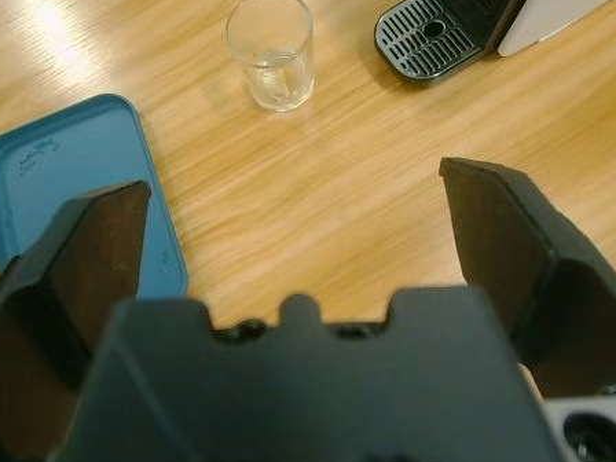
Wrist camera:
Input: Looking at the picture, what's the actual width of the drip tray? Reply in plain English.
Output: From the image, the width of the drip tray is estimated at 2.9 inches.
Input: From where this photo was taken, how far away is the drip tray? Reply in plain English.
Output: Measured from the camera, the drip tray is 15.0 inches away.
